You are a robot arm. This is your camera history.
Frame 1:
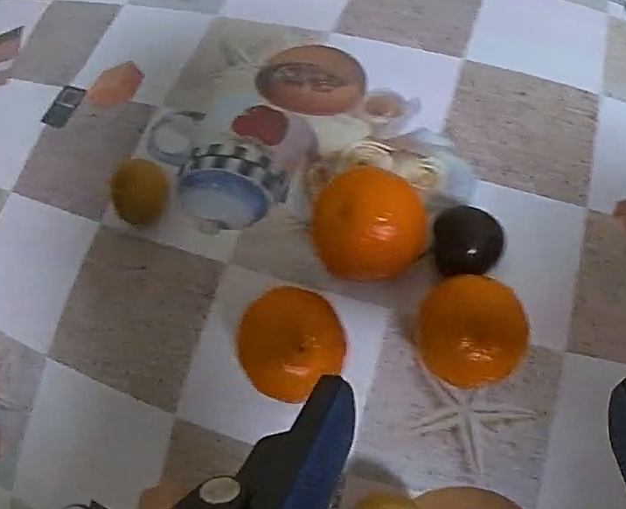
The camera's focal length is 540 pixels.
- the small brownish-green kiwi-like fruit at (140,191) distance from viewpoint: 0.206 m
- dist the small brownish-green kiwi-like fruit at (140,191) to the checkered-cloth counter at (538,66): 0.184 m
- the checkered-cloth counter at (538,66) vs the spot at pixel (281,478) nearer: The spot at pixel (281,478)
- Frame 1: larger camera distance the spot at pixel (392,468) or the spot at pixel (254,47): The spot at pixel (254,47)
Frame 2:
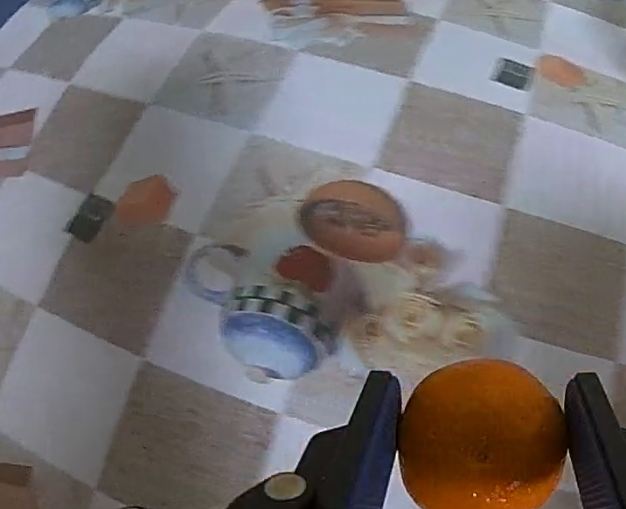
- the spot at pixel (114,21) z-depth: 0.324 m
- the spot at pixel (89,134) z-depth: 0.282 m
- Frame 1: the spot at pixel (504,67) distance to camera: 0.227 m
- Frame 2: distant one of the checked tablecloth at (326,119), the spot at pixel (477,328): The checked tablecloth at (326,119)
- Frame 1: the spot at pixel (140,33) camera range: 0.269 m
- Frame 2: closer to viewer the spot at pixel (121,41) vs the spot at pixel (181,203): The spot at pixel (181,203)
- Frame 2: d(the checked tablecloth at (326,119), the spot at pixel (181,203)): 0.085 m
